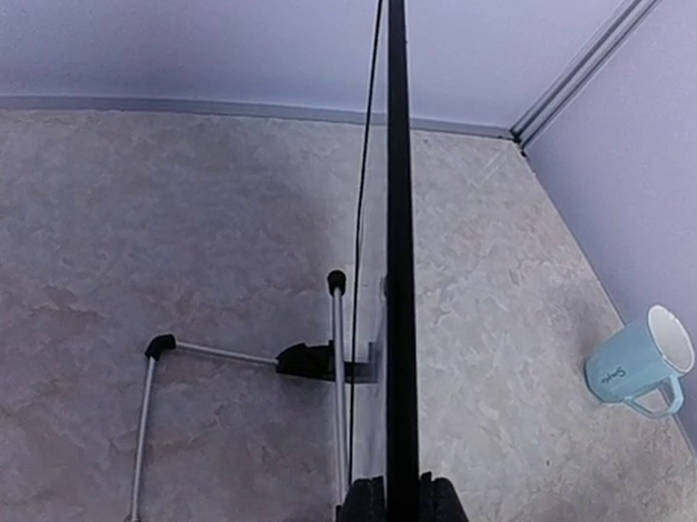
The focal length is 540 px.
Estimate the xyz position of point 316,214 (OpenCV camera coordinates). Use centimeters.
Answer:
(-3.2, -4.6, 52.9)

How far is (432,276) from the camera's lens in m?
0.56

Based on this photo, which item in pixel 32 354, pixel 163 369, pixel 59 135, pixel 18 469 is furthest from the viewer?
pixel 59 135

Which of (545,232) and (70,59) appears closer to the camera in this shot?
(70,59)

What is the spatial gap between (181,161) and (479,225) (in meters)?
0.36

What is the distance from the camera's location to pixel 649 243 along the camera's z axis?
707 mm

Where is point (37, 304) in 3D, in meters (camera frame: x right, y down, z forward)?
(-0.230, 0.034, 0.351)

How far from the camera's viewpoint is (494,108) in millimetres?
803

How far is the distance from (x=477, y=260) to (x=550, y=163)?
348 mm

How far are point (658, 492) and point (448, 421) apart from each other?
309mm

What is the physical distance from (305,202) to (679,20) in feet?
1.96

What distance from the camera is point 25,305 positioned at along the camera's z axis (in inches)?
13.59

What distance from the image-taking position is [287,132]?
578mm

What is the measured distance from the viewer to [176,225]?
1.470 feet

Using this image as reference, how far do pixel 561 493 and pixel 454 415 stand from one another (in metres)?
0.14

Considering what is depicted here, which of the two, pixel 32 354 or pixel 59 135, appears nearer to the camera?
pixel 32 354

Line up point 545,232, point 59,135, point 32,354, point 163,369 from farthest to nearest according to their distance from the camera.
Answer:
1. point 545,232
2. point 59,135
3. point 163,369
4. point 32,354

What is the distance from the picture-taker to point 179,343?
0.39m

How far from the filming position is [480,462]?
44.8 centimetres

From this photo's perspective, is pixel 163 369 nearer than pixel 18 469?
No

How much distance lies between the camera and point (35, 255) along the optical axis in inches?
14.55

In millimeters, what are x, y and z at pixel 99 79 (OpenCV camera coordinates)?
(-260, -182, 492)

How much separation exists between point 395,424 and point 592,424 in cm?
53.3
